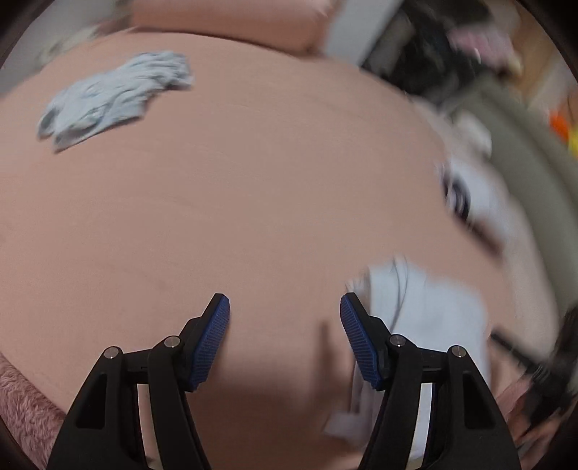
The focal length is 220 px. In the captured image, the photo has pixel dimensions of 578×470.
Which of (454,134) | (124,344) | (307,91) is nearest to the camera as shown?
(124,344)

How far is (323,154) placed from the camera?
28.2cm

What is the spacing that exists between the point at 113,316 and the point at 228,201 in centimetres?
13.1

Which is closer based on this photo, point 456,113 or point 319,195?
point 319,195

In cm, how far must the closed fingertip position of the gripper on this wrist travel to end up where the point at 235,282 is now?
4.3

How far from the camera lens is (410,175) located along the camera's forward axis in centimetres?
37.0

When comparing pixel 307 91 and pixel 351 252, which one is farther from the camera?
pixel 307 91

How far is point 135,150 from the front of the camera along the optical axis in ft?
0.584

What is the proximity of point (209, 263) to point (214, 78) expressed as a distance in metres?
0.356

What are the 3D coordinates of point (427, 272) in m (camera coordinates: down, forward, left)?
(0.040, 0.242, -0.182)

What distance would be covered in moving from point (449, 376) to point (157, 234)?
19.0cm

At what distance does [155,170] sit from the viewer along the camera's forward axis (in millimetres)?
175

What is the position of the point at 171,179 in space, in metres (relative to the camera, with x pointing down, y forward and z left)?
(-0.055, 0.177, 0.102)

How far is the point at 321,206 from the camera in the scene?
22.5 centimetres

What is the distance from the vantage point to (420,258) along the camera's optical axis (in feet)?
0.820

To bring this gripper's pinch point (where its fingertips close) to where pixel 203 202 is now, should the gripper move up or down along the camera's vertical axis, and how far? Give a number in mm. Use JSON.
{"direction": "up", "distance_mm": 67}

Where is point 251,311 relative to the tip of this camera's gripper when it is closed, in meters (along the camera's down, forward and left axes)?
(0.014, 0.017, 0.023)

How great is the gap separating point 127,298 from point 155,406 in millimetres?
103

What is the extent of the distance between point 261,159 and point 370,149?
0.747ft

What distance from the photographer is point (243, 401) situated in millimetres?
113

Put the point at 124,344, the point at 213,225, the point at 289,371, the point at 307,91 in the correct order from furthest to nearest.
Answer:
the point at 307,91, the point at 213,225, the point at 289,371, the point at 124,344

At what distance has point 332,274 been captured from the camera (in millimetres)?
188

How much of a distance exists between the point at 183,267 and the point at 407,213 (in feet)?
0.964

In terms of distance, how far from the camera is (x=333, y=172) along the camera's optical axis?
266mm

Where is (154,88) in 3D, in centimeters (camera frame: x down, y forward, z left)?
(-22.3, 22.7, 19.2)

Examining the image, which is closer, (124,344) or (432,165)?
(124,344)

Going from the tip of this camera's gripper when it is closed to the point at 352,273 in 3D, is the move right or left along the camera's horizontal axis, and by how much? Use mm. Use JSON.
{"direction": "right", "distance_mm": 61}
